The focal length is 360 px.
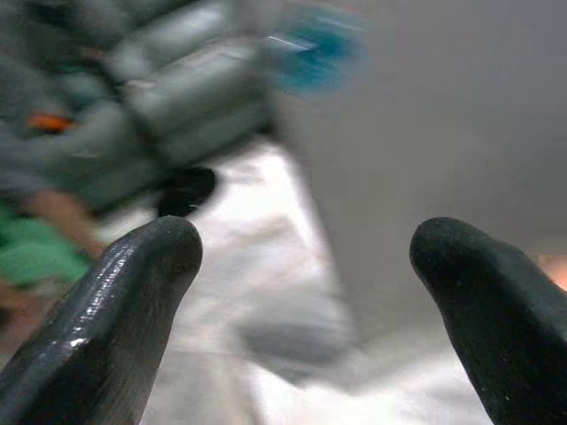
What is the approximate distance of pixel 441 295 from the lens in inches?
3.60

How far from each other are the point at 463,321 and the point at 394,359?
0.80 metres

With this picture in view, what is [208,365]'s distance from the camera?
89.3cm

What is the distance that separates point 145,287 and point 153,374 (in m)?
0.02

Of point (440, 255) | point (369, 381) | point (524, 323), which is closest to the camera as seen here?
point (524, 323)

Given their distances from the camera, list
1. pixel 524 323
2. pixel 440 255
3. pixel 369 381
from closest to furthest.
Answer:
pixel 524 323, pixel 440 255, pixel 369 381

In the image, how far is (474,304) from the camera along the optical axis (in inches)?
3.05

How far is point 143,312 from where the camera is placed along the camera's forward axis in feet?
0.23

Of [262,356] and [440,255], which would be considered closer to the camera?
[440,255]

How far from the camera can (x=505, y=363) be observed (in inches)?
2.64

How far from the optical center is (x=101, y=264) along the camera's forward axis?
7.0 cm

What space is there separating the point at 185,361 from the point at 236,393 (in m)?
0.17

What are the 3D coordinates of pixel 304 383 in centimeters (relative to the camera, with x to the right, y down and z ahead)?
(4.5, 38.8, 80.9)

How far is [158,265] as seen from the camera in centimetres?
7.6

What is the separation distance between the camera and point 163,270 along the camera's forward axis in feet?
0.26

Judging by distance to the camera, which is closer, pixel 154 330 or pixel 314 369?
pixel 154 330

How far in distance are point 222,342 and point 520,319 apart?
0.94 metres

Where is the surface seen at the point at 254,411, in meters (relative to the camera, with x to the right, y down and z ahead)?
(-0.066, 0.444, 0.797)

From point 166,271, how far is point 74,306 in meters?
0.02

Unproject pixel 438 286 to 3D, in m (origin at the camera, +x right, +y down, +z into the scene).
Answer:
(0.040, 0.019, 0.092)

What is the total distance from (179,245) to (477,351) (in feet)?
0.24

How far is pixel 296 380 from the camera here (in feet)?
2.68

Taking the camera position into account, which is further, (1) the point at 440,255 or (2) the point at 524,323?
(1) the point at 440,255
